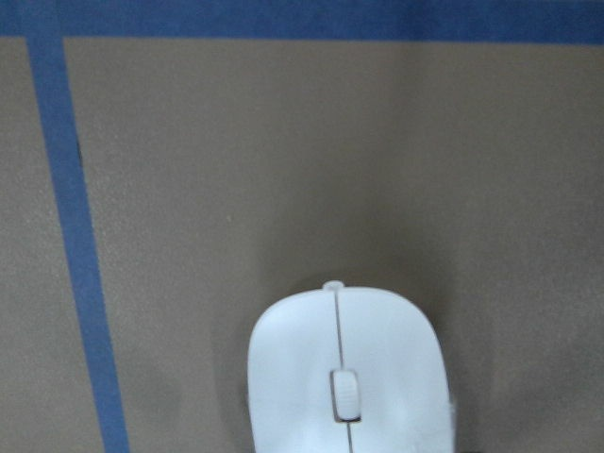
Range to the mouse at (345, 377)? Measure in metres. Around 0.127 metres.
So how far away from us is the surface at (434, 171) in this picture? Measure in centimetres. Around 12.7 centimetres.
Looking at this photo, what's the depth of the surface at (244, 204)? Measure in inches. Around 5.3 inches.
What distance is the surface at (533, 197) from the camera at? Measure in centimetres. Around 12.8 centimetres.
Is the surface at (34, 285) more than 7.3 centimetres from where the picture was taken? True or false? True.
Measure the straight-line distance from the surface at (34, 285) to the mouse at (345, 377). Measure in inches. Around 4.3 inches.
